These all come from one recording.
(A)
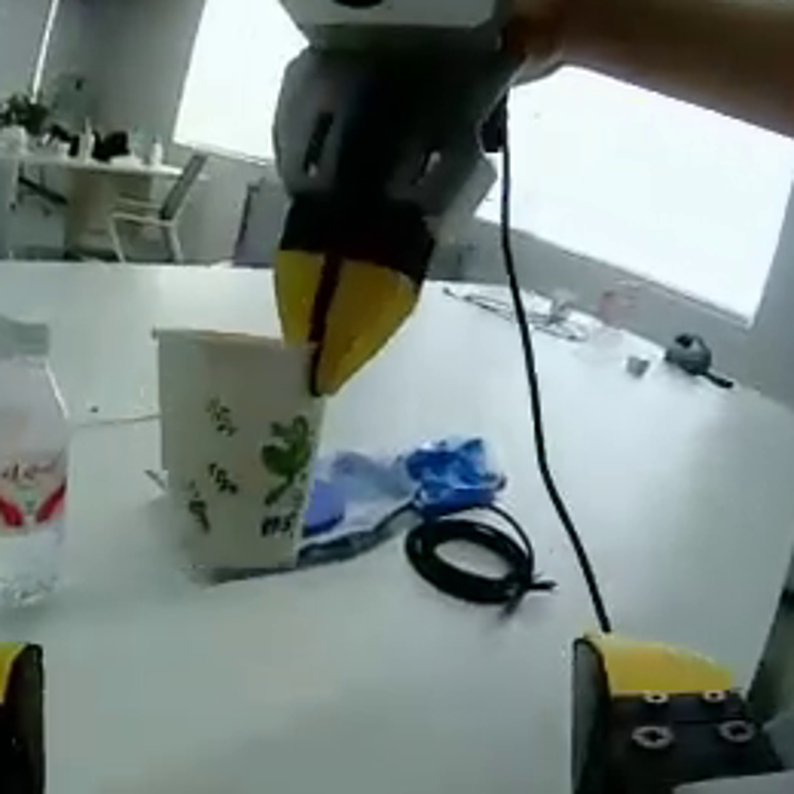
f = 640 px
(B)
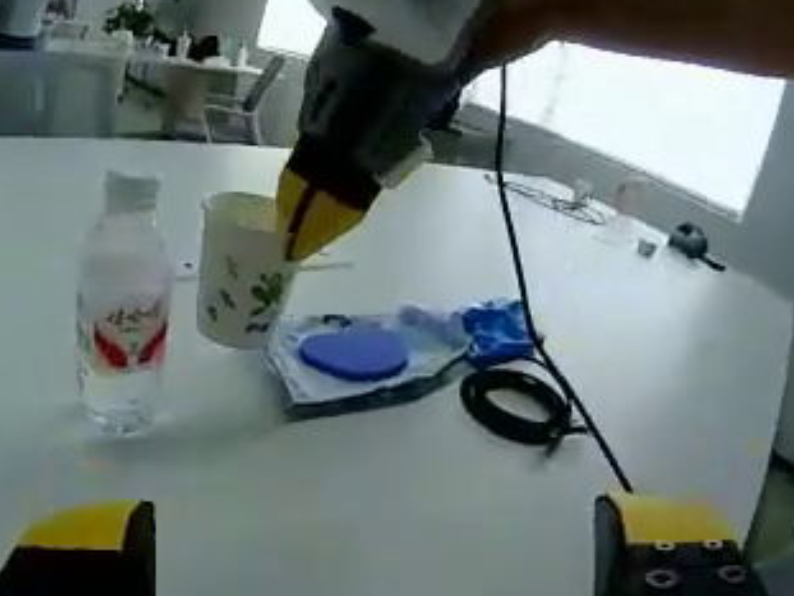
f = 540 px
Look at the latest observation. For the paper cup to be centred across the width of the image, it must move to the right.
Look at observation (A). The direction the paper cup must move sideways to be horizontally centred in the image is right.
